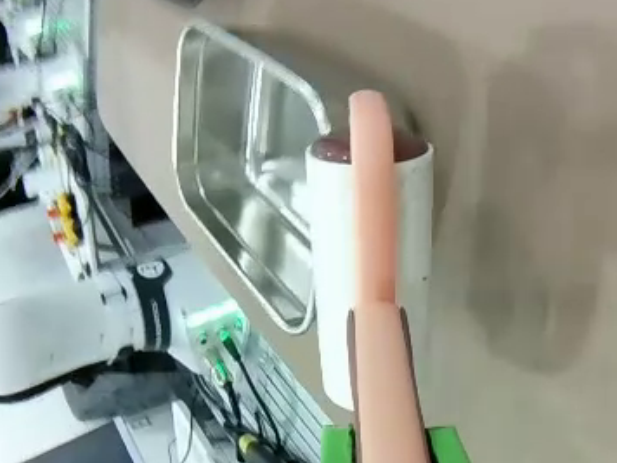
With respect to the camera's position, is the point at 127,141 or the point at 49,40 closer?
the point at 127,141

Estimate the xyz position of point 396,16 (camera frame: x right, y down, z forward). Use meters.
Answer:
(0.040, -0.105, 0.294)

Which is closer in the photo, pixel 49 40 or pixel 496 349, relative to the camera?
pixel 496 349

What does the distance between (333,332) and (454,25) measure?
0.475 feet

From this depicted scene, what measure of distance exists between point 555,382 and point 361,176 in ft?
0.444

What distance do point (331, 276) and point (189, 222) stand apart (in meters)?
0.408

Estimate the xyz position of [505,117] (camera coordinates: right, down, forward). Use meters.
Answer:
(0.079, -0.048, 0.247)

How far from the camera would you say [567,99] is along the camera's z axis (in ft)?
0.718

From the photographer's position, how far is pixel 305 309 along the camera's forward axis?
1.047 ft

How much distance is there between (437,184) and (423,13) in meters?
0.081

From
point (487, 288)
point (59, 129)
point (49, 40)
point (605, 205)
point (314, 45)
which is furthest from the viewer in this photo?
point (49, 40)

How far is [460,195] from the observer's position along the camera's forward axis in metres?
0.277

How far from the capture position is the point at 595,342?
224mm

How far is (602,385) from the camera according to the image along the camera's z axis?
22.4 centimetres

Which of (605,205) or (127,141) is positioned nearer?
(605,205)

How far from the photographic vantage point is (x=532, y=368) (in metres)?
0.256

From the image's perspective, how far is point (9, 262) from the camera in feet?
12.119

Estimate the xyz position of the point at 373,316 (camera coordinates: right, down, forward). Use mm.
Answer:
(18, 24, 177)

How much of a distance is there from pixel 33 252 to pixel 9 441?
4.482 feet

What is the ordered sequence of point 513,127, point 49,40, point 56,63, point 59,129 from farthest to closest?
point 49,40 → point 59,129 → point 56,63 → point 513,127

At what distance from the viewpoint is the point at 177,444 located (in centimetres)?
125.7

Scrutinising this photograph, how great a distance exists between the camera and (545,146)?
232 mm

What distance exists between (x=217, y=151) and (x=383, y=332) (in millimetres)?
286
